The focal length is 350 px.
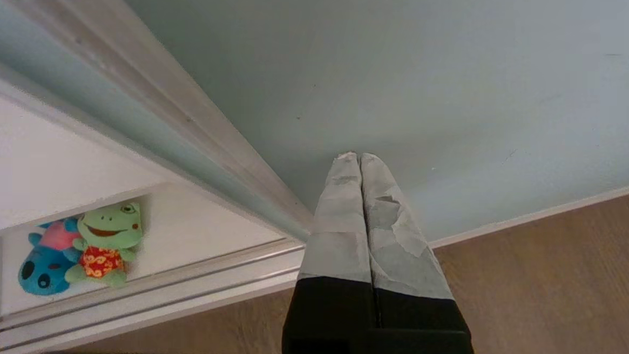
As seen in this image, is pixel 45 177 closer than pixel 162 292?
Yes

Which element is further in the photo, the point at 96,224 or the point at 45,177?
the point at 96,224

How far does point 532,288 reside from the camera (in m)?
0.804

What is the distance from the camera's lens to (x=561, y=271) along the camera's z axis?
0.809 metres

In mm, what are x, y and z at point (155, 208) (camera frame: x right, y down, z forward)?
(-396, 79, 869)

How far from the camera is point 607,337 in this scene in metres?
0.747

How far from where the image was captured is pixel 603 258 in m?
0.809

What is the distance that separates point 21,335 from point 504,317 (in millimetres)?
1140

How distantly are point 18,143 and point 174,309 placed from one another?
1.801ft

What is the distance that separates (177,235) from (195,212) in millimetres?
69

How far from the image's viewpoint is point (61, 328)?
2.675 feet

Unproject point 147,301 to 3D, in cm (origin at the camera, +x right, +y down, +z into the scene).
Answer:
(-39.1, 29.3, 81.3)

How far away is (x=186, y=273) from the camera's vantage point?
82.3 cm

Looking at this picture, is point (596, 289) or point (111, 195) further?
point (596, 289)

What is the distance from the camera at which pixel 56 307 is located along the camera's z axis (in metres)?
0.827

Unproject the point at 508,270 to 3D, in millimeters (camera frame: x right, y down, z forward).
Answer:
(476, 230, 824)

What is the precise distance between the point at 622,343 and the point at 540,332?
17.2cm

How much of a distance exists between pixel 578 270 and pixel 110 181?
987 mm

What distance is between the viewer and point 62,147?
371 millimetres

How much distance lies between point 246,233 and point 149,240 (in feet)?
0.791

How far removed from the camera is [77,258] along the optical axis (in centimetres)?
78.7
